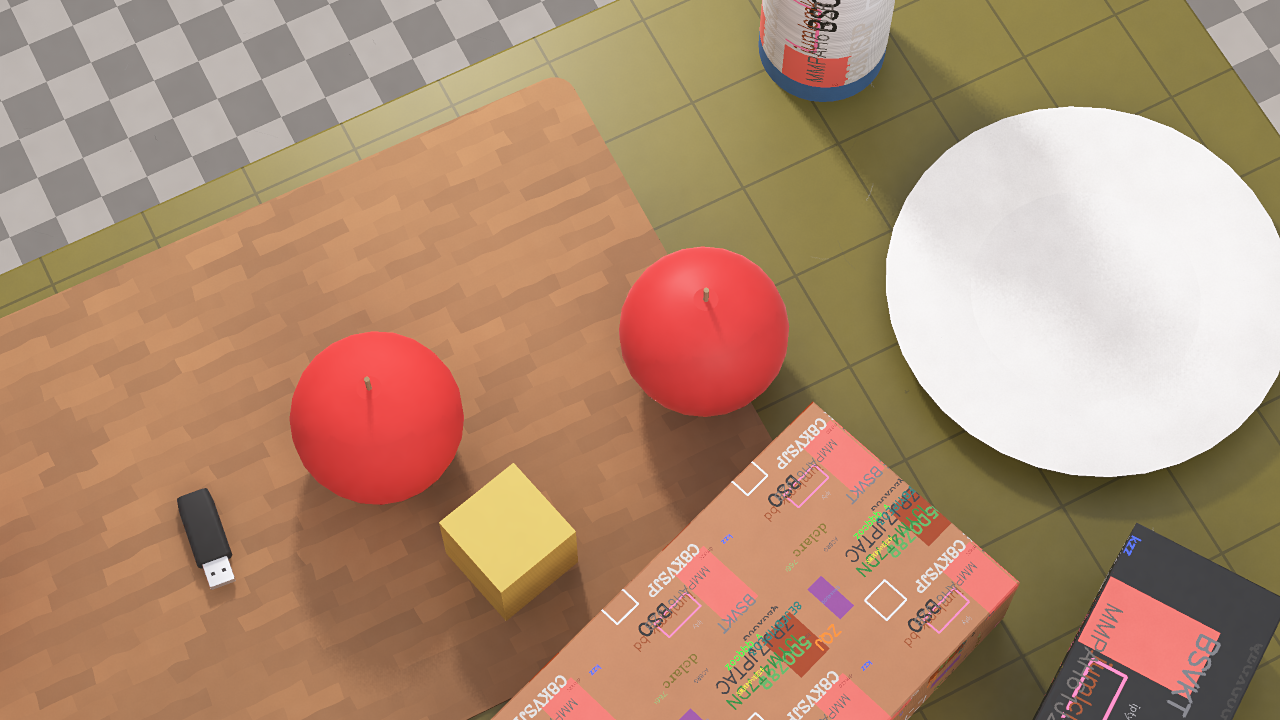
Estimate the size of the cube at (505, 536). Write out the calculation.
Physical span ≈ 5.6 cm
Edges: (472, 496), (547, 586)
Apparent span = √((547 − 472)² + (586 − 496)²) = 117 px
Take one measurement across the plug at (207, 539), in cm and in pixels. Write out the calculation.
Physical span ≈ 4.7 cm
Edges: (191, 492), (223, 585)
Apparent span = √((223 − 191)² + (585 − 492)²) = 98 px
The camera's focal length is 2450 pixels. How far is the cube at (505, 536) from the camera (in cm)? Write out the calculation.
Distance = focal length × physical span / apparent span = 2450 × 5.6 / 117 = 117.3 cm
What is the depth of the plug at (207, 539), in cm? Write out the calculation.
Distance = focal length × physical span / apparent span = 2450 × 4.7 / 98 = 117.5 cm
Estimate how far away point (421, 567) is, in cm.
114.1
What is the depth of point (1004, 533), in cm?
114.9
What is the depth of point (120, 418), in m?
1.170
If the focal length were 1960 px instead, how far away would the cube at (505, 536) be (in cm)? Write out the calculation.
Distance = focal length × physical span / apparent span = 1960 × 5.6 / 117 = 93.8 cm
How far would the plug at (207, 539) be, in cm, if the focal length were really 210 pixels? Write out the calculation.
Distance = focal length × physical span / apparent span = 210 × 4.7 / 98 = 10.1 cm
